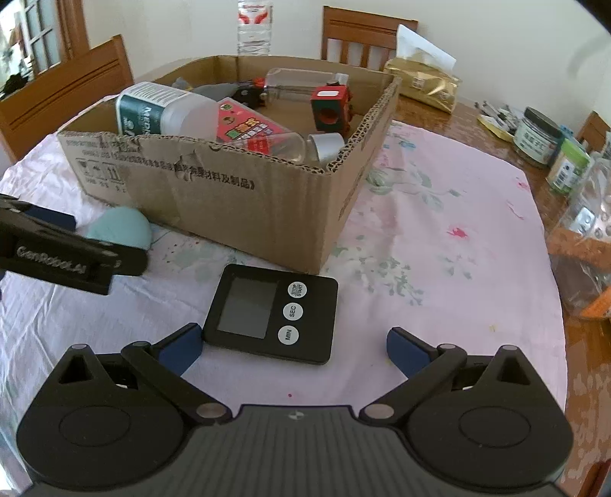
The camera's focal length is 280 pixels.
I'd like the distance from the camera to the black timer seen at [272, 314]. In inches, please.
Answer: 6.0 in from the camera.
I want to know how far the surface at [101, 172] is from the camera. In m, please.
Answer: The depth is 0.178 m.
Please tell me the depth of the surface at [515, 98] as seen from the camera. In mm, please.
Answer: That's 814 mm.
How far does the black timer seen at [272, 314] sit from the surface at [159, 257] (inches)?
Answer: My estimate is 3.7 in.
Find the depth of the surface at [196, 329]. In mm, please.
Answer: About 133 mm.
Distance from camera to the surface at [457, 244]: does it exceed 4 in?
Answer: yes
